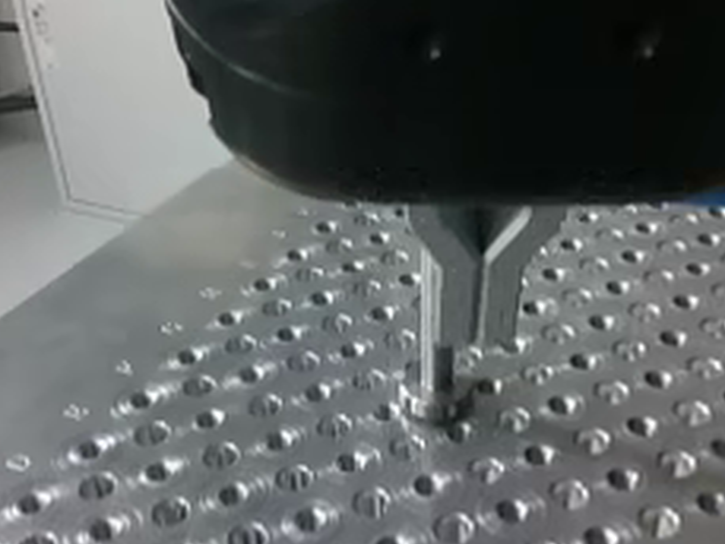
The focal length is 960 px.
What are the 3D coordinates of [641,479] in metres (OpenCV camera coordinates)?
(0.065, 0.048, 0.222)

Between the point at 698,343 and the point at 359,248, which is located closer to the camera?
the point at 698,343

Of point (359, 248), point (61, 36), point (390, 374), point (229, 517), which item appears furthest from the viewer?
point (61, 36)

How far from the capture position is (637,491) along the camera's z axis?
218 millimetres

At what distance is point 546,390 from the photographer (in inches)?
9.86

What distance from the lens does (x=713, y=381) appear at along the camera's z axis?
25.0 cm

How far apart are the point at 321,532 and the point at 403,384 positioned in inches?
2.15

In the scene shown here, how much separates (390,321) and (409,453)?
5.6cm

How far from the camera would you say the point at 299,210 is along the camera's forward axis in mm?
340

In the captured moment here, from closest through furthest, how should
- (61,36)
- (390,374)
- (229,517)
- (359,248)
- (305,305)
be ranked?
(229,517) < (390,374) < (305,305) < (359,248) < (61,36)

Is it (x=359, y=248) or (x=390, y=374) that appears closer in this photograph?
(x=390, y=374)

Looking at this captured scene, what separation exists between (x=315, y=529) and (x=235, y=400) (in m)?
0.050

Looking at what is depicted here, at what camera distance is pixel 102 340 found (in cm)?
27.8

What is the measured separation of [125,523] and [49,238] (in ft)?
5.062

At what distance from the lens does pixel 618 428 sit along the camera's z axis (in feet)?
0.779

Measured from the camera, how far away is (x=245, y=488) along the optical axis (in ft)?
0.741

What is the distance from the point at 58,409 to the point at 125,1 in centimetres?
132.2

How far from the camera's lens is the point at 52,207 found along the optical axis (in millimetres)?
1775

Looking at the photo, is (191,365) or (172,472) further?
(191,365)

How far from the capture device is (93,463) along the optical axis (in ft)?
0.769

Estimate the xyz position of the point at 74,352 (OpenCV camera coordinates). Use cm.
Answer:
(-8.1, 2.3, 27.4)

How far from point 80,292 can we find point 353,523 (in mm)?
130

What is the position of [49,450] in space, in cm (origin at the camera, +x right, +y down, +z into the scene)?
(-7.7, 4.4, 24.0)
